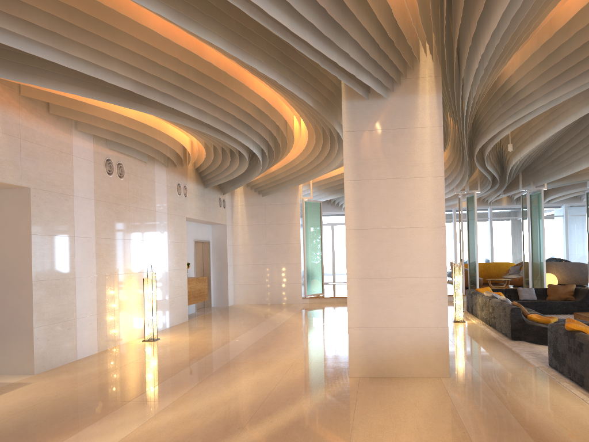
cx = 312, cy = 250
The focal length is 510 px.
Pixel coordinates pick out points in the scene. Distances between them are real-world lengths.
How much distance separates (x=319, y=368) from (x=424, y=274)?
1985mm

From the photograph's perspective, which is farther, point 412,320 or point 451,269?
point 451,269

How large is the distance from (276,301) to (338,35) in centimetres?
1238

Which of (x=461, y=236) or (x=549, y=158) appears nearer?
(x=549, y=158)

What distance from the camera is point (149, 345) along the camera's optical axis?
30.5 feet

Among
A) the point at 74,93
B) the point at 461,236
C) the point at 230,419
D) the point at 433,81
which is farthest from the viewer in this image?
the point at 461,236

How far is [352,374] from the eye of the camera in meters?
6.48

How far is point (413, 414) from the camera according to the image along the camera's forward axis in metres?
4.93

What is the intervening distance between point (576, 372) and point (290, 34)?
4.72 m

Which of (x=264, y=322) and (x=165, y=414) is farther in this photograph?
(x=264, y=322)

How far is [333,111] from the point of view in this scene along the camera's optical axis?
740 cm

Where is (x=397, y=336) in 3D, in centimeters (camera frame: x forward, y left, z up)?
(641, -107, -108)

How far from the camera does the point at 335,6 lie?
457 centimetres

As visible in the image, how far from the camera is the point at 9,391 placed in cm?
620

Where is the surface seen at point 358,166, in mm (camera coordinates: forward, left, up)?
(6485, -591, 1065)

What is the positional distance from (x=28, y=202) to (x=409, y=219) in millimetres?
5219

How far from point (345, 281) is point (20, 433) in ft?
64.1

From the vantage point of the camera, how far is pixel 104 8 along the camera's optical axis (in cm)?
486

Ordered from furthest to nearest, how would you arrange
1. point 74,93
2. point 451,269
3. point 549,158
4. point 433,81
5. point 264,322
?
point 451,269, point 549,158, point 264,322, point 433,81, point 74,93

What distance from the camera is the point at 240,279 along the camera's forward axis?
16.8 metres

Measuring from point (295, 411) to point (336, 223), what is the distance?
18966 mm

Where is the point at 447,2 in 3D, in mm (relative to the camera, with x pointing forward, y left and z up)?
(7010, -1864, 3412)

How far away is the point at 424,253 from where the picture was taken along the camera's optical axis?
6371 millimetres
